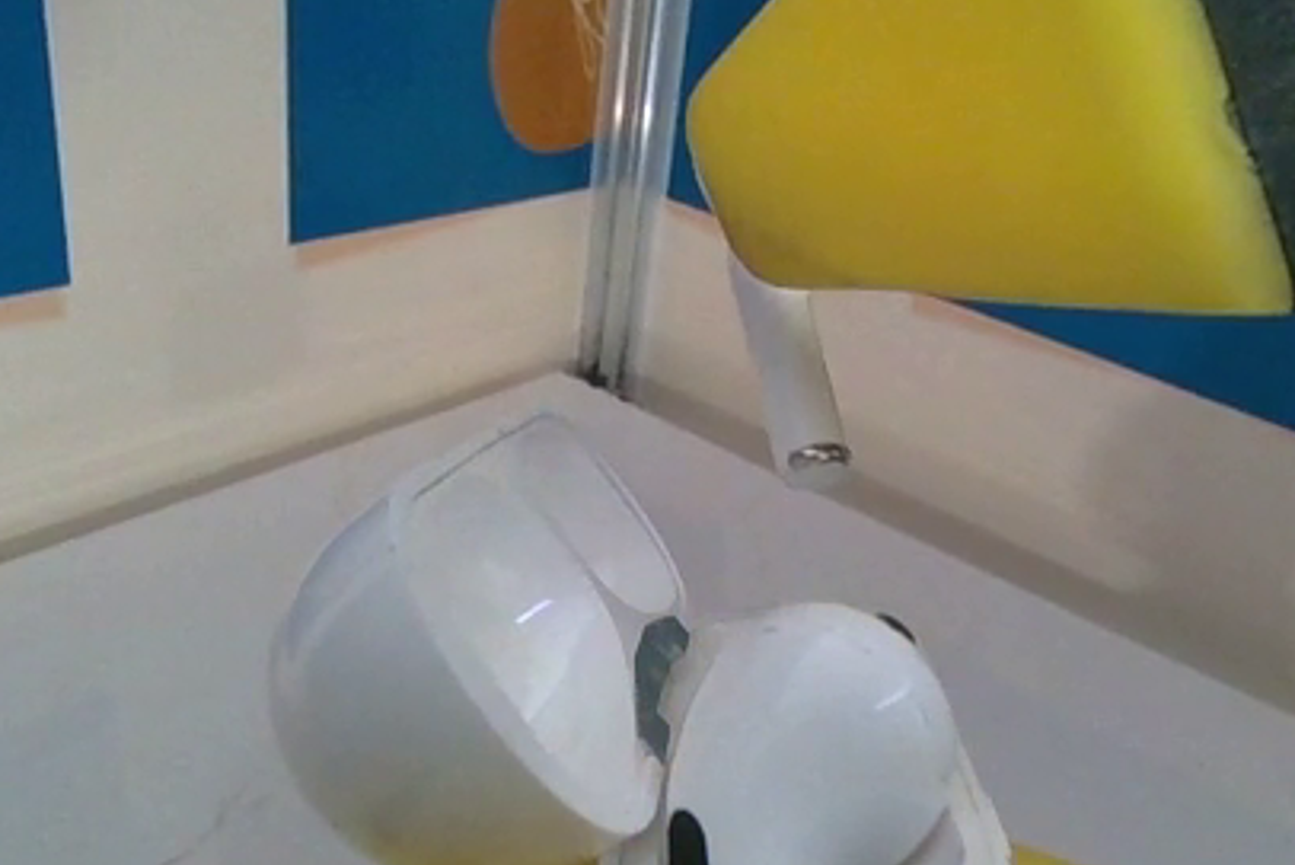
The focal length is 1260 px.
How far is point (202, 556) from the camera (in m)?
0.644
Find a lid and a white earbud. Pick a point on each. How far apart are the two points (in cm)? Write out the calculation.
Lid: at (464, 639), depth ≈ 5.7 cm
White earbud: at (811, 761), depth ≈ 6.2 cm
Offset in the image plane ≈ 1.7 cm
Depth offset = 6.2 - 5.7 = 0.5 cm
Straight-line distance = sqrt(offset in the image plane^2 + depth offset^2) = sqrt(1.7^2 + 0.5^2) = 1.8 cm
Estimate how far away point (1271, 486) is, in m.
0.725
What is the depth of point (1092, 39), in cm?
6.3
